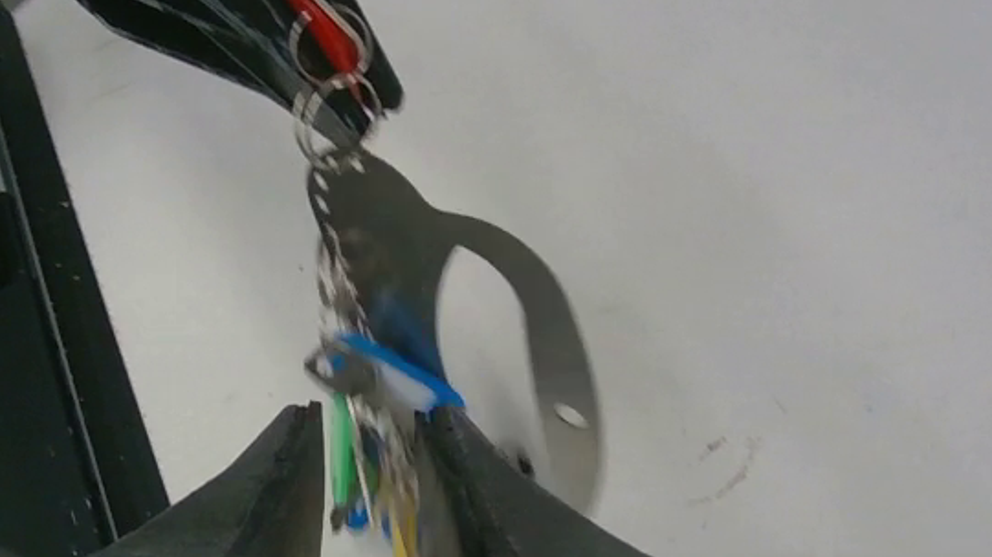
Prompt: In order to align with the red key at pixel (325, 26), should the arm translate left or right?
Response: left

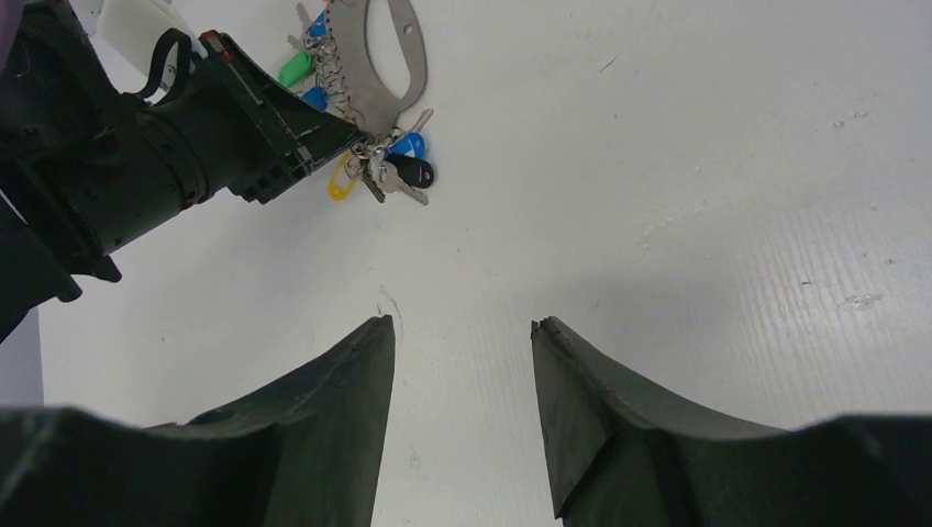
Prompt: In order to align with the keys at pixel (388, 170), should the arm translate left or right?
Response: left

